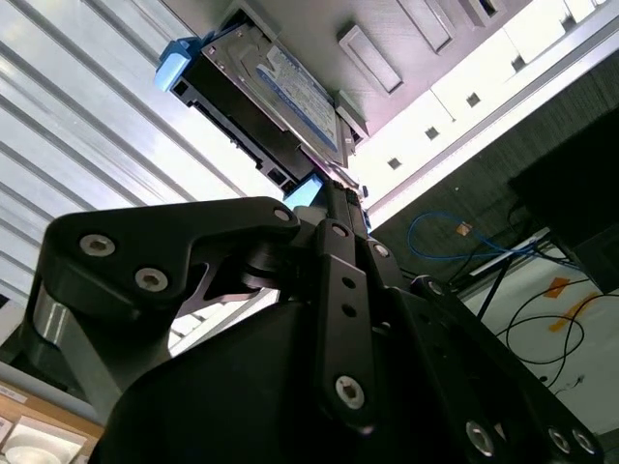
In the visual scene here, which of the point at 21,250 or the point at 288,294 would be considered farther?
the point at 21,250

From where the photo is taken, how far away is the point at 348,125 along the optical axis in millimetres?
273

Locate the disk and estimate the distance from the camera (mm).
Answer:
(280, 91), 192 mm

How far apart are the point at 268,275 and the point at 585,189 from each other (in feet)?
3.86

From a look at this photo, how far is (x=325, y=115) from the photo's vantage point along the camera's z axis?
0.24 m

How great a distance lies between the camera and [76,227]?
0.08 metres

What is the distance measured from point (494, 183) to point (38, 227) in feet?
4.00

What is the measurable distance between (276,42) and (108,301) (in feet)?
0.77

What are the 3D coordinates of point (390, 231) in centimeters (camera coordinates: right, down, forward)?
(28.4, 0.5, 133.6)

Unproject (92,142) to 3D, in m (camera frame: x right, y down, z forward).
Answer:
(-0.189, -0.076, 0.331)

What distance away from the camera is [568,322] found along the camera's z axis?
138.7 cm

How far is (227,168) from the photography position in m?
0.34

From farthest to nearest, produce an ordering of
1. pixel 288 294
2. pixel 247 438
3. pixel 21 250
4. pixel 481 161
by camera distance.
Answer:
pixel 481 161, pixel 21 250, pixel 288 294, pixel 247 438

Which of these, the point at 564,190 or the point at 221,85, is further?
the point at 564,190

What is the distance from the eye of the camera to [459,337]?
0.10 meters

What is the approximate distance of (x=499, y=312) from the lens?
136.0 cm

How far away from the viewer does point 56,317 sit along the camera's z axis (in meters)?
0.07

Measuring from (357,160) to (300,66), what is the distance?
0.10 metres
